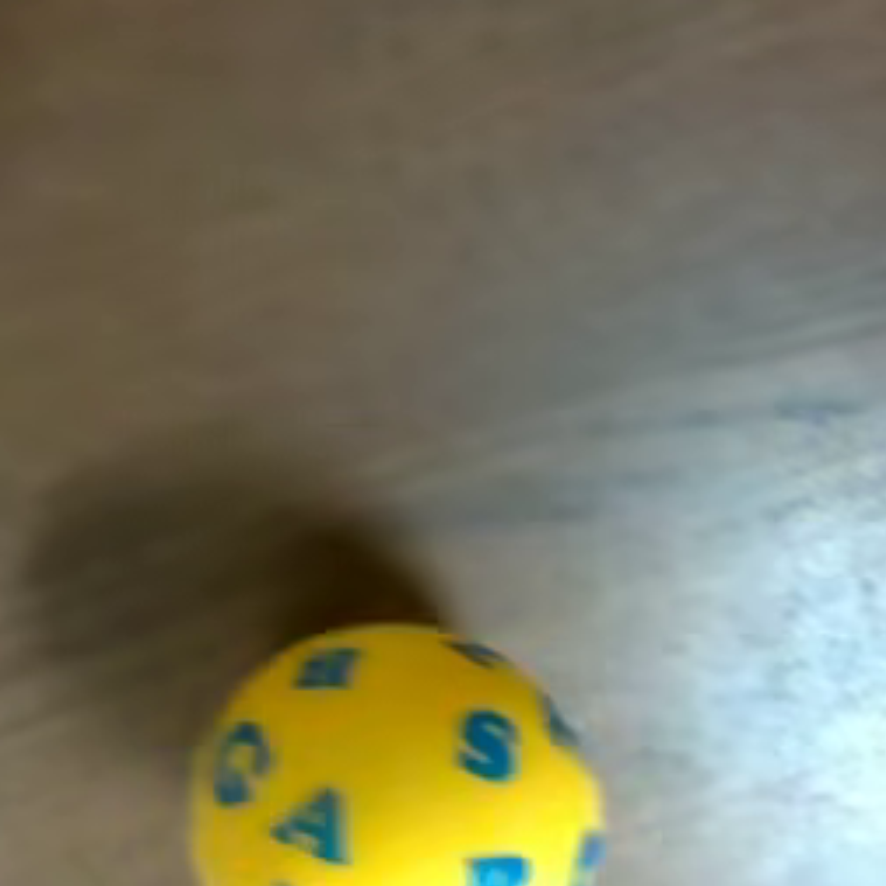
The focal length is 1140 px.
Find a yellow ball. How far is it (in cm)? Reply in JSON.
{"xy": [400, 831], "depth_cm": 15.9}
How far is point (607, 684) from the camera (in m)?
0.22
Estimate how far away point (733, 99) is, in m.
0.18
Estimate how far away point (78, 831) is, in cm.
22.5
